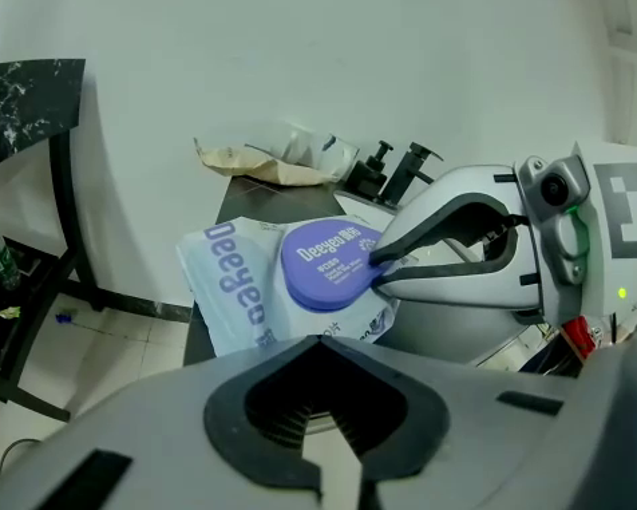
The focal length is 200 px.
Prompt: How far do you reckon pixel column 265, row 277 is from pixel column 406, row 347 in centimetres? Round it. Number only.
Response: 12

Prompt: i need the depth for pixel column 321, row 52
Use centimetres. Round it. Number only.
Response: 29

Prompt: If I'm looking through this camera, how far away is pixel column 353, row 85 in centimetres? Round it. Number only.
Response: 35

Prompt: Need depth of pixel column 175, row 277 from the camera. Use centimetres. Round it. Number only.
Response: 58

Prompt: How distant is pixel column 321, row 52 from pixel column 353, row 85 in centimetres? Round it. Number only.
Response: 10

